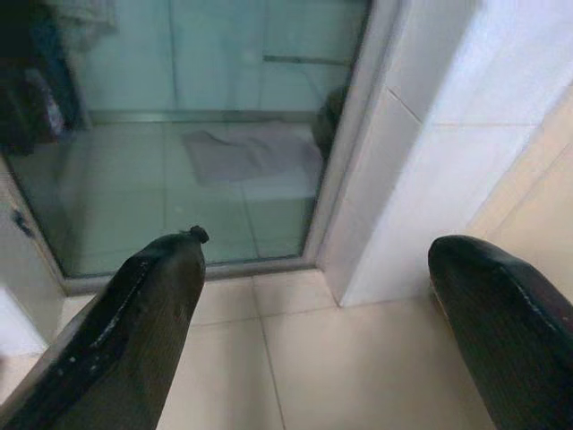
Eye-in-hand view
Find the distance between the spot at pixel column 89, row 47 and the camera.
About 0.603 m.
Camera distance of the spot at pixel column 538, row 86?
About 0.537 m.
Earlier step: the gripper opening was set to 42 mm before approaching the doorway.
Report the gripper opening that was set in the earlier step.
42 mm
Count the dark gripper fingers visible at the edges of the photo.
There are two dark gripper fingers.
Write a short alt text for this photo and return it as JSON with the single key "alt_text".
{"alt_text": "A tiled floor beside a framed glass panel, with a greyish cloth or mat on the floor behind the glass."}
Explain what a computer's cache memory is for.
Cache memory keeps frequently used data close to the processor so it can be reached faster than from main memory.
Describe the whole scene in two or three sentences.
The view looks down at a pale tiled floor in front of a large framed glass panel, next to a white tiled wall edge. Through the glass, a crumpled greyish cloth or mat lies on more tiled floor, with dark items off to the left. Dark gripper fingers reach in from the edges of the picture.
